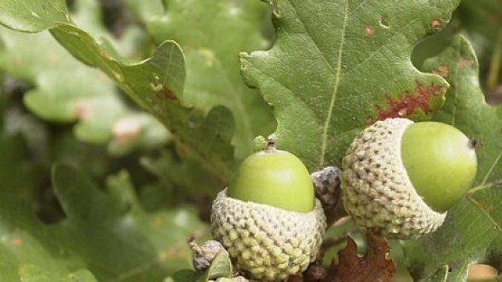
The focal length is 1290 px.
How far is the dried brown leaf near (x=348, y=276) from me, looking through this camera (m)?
Roughly 0.210 m.
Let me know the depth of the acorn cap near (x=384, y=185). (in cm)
Roughly 20.0 cm.
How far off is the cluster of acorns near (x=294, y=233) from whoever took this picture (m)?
Roughly 0.200 m.
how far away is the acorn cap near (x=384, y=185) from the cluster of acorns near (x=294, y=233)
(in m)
Roughly 0.016 m.
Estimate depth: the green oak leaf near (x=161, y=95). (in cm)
Roughly 21.3 cm.
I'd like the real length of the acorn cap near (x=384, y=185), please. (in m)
Roughly 0.018 m.
